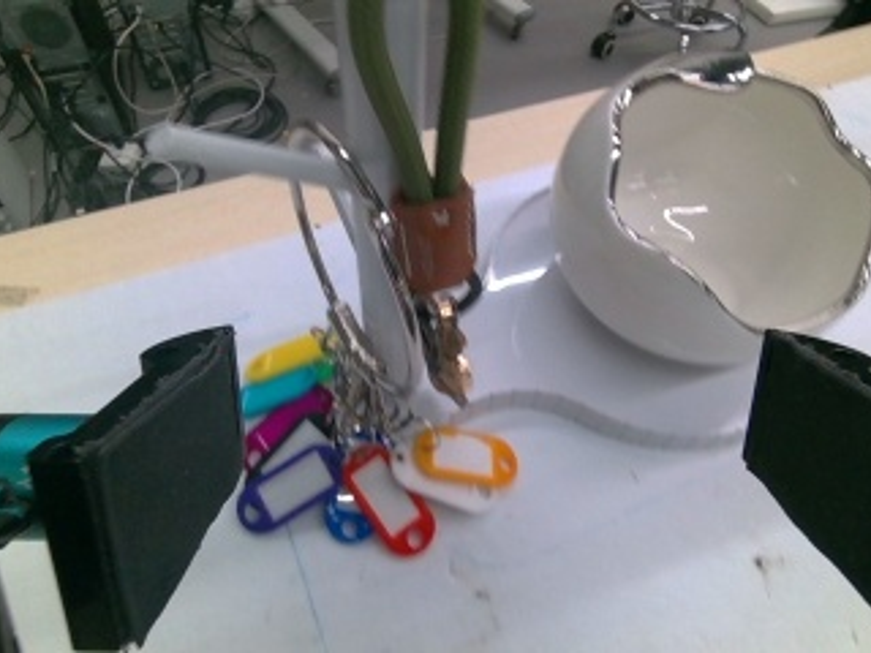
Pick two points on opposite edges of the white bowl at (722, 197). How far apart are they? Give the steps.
Actual size ~ 13.6 cm
Edges: (591, 309), (831, 117)
Size in the image = sqrt((831 - 591)**2 + (309 - 117)**2) = 307 px
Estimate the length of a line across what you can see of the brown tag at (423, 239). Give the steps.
Actual size ~ 2.2 cm
Edges: (395, 241), (473, 236)
Size in the image = sqrt((473 - 395)**2 + (241 - 236)**2) = 78 px
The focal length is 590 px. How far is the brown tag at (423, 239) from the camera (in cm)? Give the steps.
Depth = focal length * actual size / size in the image = 590 * 2.2 / 78 = 16.6 cm
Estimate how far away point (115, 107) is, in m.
1.283
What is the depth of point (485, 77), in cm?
156.1
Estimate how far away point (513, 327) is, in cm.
28.4
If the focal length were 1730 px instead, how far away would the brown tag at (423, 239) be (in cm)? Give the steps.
Depth = focal length * actual size / size in the image = 1730 * 2.2 / 78 = 48.8 cm
